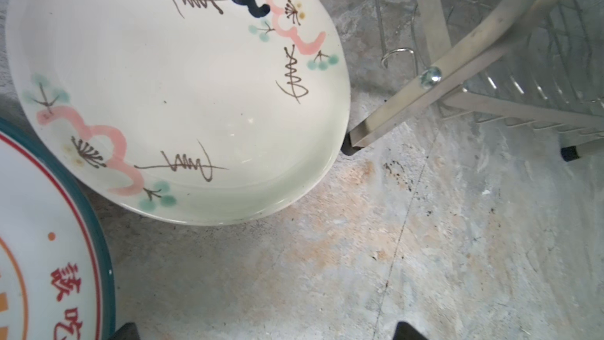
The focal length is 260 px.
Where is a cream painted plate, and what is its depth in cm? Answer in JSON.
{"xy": [179, 65], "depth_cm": 16.8}
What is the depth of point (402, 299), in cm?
19.4
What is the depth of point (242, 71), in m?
0.182
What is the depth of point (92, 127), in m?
0.139
